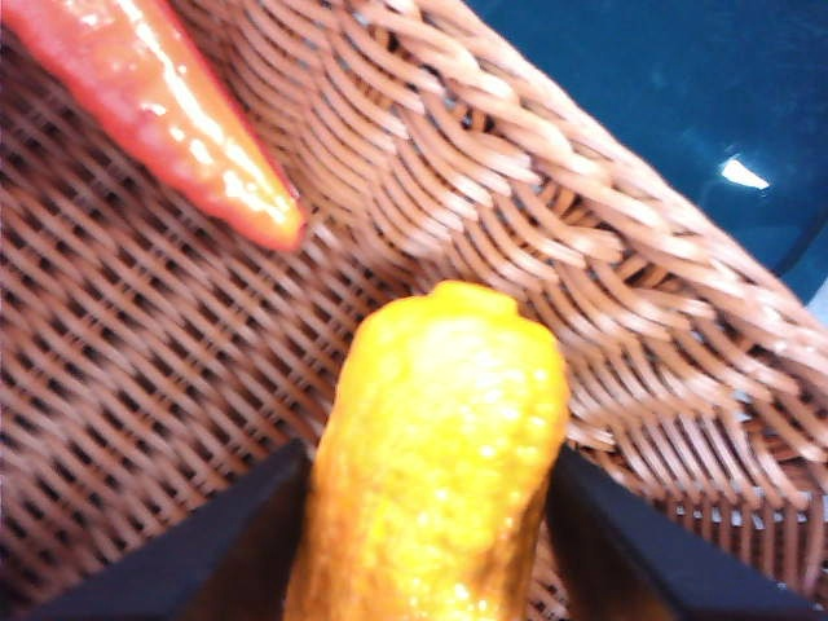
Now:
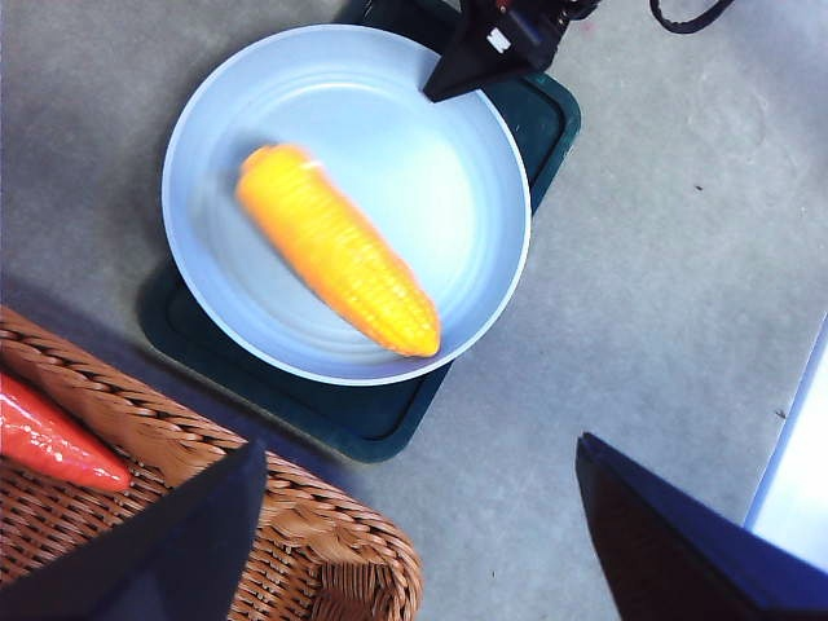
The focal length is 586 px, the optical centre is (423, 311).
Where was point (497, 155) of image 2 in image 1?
out of view
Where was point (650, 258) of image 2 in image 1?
out of view
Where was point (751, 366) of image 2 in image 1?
out of view
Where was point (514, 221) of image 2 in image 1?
out of view
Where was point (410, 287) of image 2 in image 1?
out of view
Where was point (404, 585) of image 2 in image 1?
out of view
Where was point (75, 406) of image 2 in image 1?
[225, 27]
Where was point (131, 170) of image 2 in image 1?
out of view
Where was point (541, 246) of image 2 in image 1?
out of view
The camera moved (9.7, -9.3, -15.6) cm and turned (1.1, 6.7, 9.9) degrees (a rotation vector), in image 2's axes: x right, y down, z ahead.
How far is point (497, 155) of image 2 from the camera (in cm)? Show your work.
In image 1: out of view, so can't triangulate
Estimated depth ≈ 35.3 cm
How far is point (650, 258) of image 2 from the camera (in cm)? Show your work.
In image 1: out of view, so can't triangulate
Estimated depth ≈ 39.3 cm
